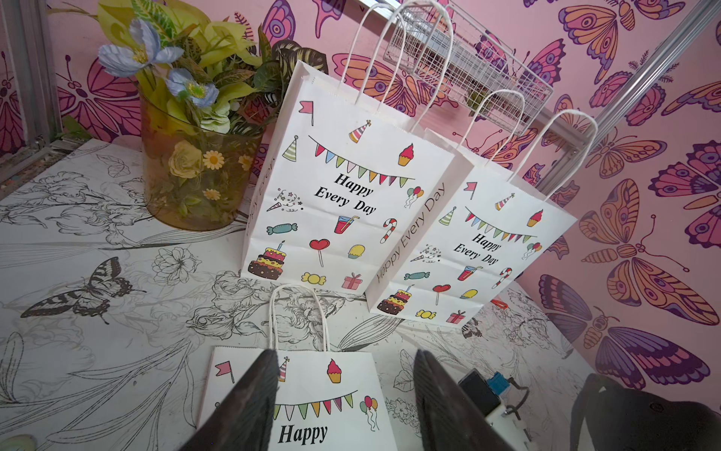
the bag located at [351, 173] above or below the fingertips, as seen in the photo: above
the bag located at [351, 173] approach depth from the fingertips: 24 cm
